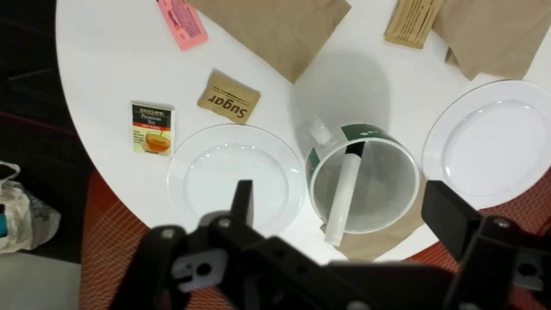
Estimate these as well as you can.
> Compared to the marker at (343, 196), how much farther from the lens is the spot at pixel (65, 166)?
800 mm
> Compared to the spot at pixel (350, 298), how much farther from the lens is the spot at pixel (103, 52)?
280 mm
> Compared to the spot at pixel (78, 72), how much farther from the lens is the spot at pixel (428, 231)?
129 mm
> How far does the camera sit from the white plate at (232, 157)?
409 mm
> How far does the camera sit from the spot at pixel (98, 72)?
362 mm
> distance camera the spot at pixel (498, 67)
371 mm
